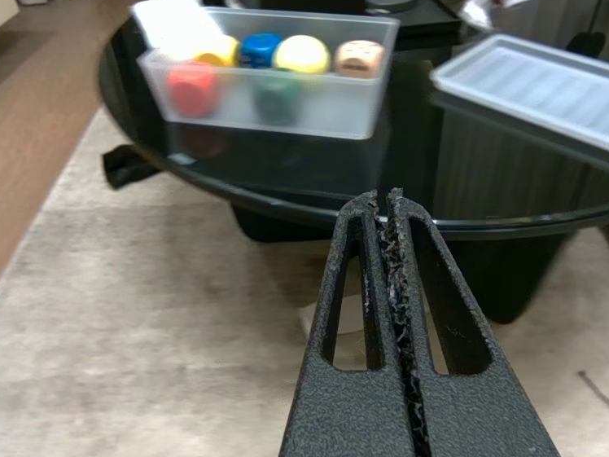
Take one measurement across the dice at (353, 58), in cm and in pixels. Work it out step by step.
Physical size ≈ 5.5 cm
Edge pixels: (335, 56), (381, 61)
Apparent size = √((381 − 335)² + (61 − 56)²) = 46 px
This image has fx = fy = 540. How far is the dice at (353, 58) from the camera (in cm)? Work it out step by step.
Distance = focal length × physical size ÷ apparent size = 540 × 5.5 ÷ 46 = 64.6 cm
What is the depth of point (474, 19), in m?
0.794
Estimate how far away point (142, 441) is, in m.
0.754
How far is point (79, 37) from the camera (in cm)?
185.7
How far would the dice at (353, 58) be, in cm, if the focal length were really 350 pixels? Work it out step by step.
Distance = focal length × physical size ÷ apparent size = 350 × 5.5 ÷ 46 = 41.8 cm
